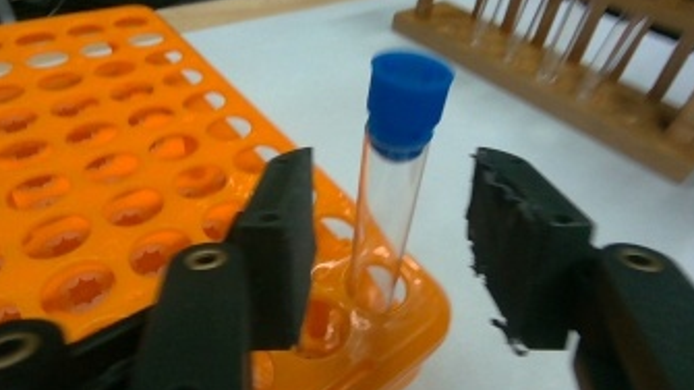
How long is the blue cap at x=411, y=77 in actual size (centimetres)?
2.2 centimetres
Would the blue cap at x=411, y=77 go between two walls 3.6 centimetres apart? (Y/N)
Y
